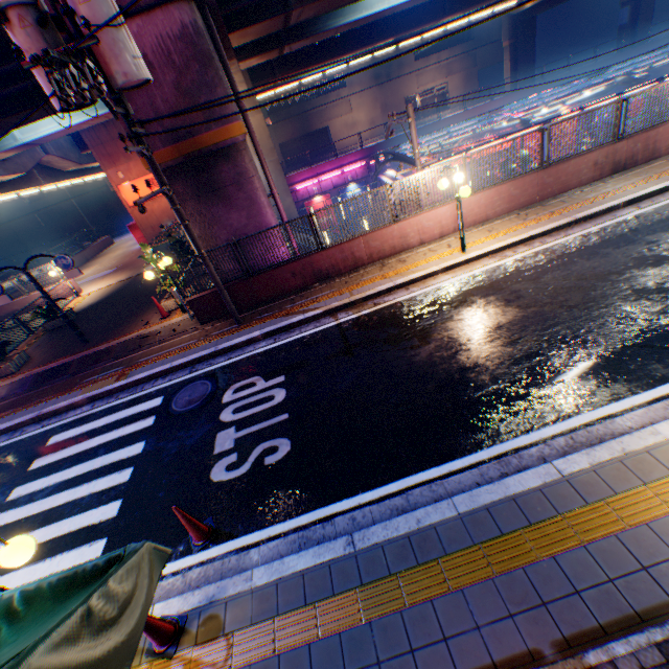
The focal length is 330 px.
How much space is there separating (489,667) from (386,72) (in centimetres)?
5689

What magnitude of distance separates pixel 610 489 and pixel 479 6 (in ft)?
121

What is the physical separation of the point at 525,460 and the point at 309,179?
3109 centimetres

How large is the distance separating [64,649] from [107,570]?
24.3 inches

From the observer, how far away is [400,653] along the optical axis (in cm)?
330

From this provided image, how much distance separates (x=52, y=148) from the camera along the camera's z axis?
75.5 feet

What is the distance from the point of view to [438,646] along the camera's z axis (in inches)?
128

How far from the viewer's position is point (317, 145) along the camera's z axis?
49.5 metres

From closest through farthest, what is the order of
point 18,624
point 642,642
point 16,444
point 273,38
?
point 18,624 → point 642,642 → point 16,444 → point 273,38

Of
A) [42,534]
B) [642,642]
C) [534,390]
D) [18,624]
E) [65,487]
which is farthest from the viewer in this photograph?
[65,487]

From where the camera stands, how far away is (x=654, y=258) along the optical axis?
7.41 metres

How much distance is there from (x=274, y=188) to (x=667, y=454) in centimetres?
1164

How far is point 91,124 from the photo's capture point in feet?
59.1

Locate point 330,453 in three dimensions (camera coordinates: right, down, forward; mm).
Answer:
(-63, 2049, 5777)

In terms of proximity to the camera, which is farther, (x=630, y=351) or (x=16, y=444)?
(x=16, y=444)

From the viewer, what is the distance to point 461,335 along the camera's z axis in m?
7.28

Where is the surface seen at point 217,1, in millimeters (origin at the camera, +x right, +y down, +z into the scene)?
(-4061, -11602, 11656)

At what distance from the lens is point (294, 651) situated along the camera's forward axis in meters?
3.56

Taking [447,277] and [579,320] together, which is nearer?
[579,320]

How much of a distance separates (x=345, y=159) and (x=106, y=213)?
3914cm

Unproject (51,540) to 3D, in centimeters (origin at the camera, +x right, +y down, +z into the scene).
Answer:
(-512, 374, 605)

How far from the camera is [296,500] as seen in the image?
5246 mm
